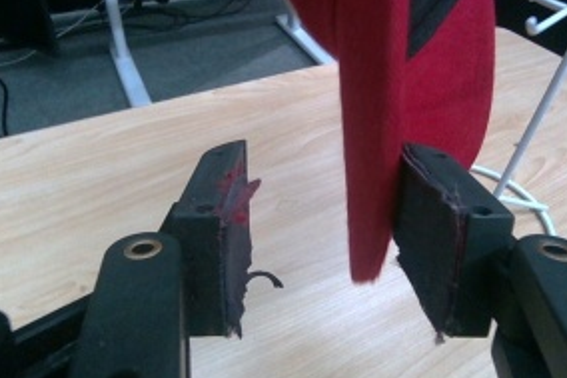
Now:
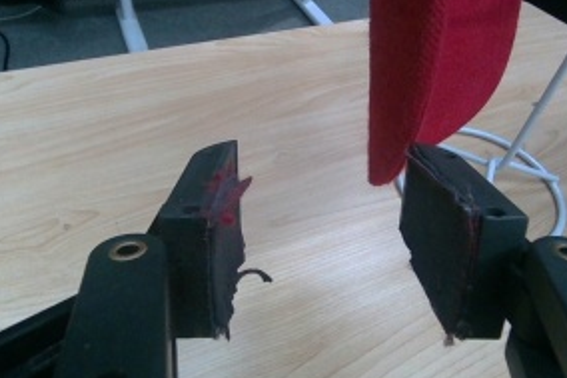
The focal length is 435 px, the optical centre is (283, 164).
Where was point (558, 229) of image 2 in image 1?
hidden
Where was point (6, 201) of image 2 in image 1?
[24, 266]
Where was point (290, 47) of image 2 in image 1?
[283, 91]
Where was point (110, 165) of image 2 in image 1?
[120, 223]
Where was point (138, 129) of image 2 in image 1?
[145, 184]
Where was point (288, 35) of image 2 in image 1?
[281, 78]
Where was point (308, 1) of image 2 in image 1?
[297, 28]
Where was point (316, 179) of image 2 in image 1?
[317, 223]
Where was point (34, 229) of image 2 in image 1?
[53, 292]
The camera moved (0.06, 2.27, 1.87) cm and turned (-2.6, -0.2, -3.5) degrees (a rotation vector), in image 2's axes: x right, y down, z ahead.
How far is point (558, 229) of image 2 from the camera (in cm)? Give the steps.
Same point in image 1: hidden, so can't triangulate
Depth by eye: about 32.4 cm
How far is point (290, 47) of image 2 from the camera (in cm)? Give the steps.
Same point in image 1: (283, 91)
Lens distortion: small
Corrected for the turn = (283, 91) rotated by (2.6, 0.2, 3.5) degrees = (290, 71)
Disparity in y = 71 - 47 = 24 px
Pixels from centre = 71 - 164 = -93 px
Depth = (focal length * move down - pixels from centre * move ahead) / disparity = (435 * 2.27 - (-93) * 1.87) / 24 = (987.45 - (-173.91)) / 24 = 1161.36 / 24 = 48.4 cm
